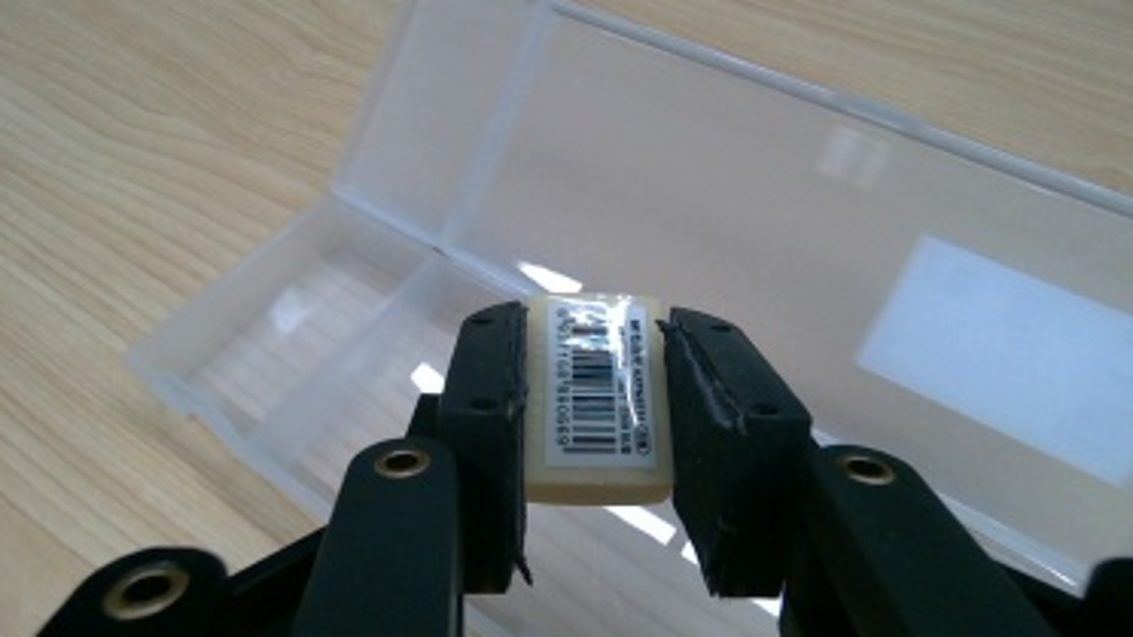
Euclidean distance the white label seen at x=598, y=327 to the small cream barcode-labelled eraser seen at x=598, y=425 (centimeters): 2
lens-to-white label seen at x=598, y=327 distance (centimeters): 11
